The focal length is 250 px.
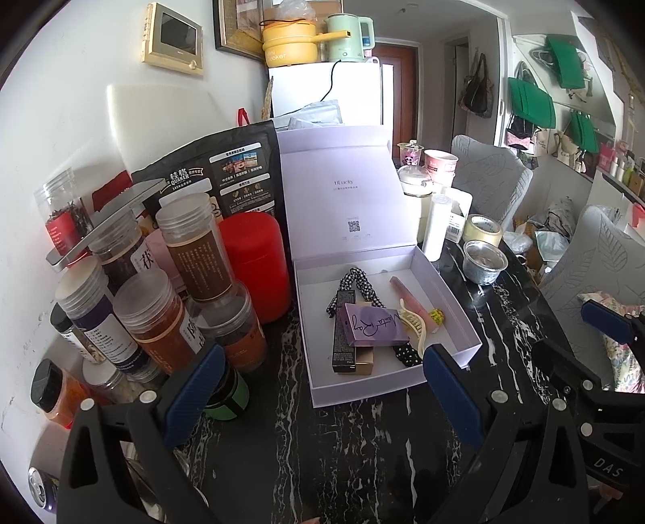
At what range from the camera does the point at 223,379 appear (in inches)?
8.95

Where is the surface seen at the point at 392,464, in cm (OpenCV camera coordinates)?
(8.1, 21.7, 21.0)

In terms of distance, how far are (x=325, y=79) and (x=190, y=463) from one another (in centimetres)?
115.2

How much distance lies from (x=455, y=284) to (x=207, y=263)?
415mm

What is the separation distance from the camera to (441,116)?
7.870ft

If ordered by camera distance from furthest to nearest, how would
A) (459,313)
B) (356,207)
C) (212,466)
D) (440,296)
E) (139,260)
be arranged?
(356,207) > (440,296) > (459,313) > (212,466) > (139,260)

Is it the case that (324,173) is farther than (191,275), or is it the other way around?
(324,173)

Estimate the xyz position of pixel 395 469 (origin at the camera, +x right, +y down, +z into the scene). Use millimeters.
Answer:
(84, 222, 205)

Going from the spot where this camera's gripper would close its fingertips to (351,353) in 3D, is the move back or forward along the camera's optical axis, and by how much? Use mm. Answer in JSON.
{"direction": "forward", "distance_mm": 136}

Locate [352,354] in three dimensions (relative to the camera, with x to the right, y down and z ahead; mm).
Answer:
(35, 91, 266)

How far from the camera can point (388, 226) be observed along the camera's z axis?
0.420 metres

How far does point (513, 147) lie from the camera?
1.279 m

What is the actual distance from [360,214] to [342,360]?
26.0cm

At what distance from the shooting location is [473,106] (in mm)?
1468

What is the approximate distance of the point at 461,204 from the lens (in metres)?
0.475

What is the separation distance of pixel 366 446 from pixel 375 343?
12.6 cm

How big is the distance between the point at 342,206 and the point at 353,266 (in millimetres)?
106

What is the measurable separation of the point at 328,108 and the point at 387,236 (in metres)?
0.370

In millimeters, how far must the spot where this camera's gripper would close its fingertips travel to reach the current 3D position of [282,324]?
257

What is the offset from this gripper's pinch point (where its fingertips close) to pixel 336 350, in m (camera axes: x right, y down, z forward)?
(0.018, 0.053, 0.141)

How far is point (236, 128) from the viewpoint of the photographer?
1.050ft

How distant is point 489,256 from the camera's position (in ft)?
1.409

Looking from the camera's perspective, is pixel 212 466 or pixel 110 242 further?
pixel 212 466

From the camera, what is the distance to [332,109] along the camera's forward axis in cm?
51.6

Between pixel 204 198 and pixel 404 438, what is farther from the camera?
pixel 404 438

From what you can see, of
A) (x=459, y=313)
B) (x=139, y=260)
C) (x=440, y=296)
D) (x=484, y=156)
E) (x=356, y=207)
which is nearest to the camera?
(x=139, y=260)

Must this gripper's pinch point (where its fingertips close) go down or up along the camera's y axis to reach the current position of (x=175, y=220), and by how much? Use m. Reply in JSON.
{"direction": "up", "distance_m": 0.081}
